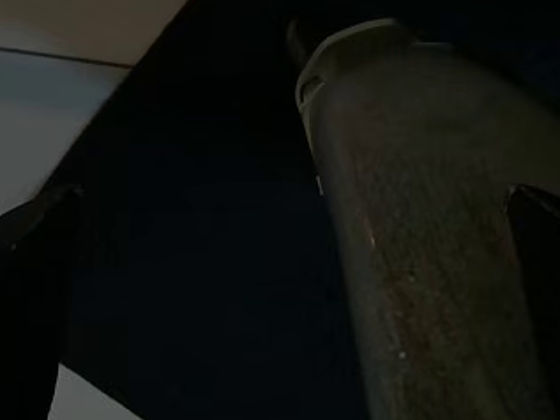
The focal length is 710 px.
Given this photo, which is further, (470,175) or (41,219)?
(470,175)

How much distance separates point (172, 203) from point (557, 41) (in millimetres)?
235

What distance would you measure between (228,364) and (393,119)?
0.946ft

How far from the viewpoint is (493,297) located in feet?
0.381

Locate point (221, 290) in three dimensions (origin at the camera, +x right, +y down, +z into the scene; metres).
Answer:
(-0.035, 0.046, 0.422)

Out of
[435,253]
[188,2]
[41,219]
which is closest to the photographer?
[41,219]

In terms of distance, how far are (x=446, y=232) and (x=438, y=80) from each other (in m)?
0.070

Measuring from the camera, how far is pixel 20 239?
0.084m

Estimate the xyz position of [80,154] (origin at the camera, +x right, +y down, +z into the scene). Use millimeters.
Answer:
(-116, -32, 407)

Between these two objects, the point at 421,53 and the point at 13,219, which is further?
the point at 421,53

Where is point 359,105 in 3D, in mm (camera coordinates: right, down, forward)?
(22, -29, 197)

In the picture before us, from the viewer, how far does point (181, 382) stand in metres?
0.436

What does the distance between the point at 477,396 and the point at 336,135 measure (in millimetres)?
99

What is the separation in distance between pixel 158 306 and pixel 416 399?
32.8 centimetres

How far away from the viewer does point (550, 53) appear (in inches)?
15.52

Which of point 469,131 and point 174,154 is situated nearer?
point 469,131

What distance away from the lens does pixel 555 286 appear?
9.8 centimetres

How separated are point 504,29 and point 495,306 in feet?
1.027

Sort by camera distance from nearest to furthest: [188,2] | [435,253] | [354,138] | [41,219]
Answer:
[41,219], [435,253], [354,138], [188,2]

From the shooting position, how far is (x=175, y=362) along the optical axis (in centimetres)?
43.3

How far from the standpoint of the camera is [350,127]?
186 mm

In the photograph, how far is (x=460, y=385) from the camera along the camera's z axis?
4.26 inches

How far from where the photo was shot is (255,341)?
42.9 cm
